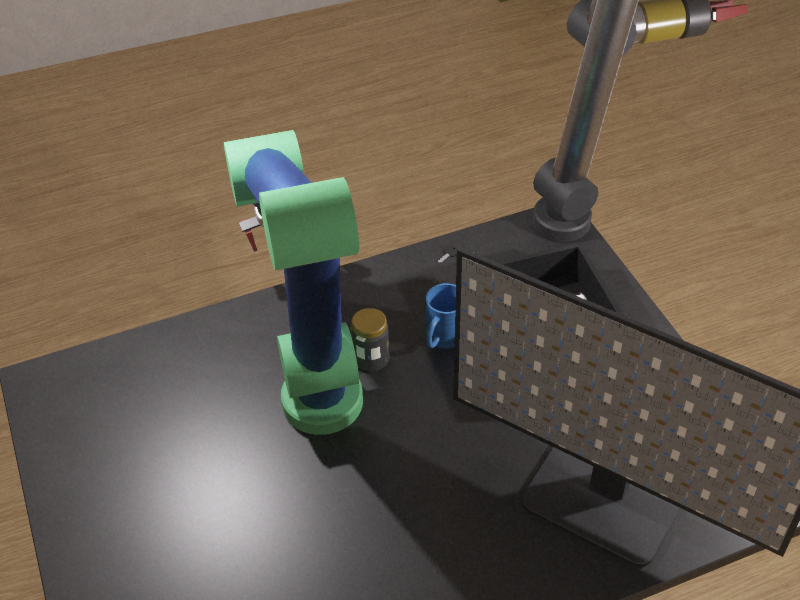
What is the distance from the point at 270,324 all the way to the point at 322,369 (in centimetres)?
29.3

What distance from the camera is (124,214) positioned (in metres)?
3.499

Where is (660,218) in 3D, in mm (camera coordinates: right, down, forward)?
(812, -254, 3437)

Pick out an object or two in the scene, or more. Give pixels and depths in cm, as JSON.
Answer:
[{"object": "monitor", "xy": [625, 416], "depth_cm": 156.1}, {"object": "mug", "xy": [439, 320], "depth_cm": 189.5}]

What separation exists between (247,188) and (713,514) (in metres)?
0.858

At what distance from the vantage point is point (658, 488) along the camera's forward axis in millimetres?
1627

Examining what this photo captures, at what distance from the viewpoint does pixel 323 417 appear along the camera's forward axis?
5.922 ft

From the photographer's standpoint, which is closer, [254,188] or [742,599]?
[254,188]

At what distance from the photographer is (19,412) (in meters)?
1.869

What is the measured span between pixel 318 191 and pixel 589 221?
835mm

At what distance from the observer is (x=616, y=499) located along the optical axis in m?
1.716

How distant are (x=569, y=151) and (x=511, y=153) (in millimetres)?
1677

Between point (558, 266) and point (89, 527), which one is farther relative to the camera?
point (558, 266)

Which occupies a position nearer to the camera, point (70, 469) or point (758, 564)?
point (70, 469)

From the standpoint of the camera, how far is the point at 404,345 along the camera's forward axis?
6.408ft

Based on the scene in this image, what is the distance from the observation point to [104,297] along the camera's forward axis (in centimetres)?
325.3

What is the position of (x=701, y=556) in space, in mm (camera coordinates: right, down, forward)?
(453, 386, 1657)

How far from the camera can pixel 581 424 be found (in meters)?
1.630
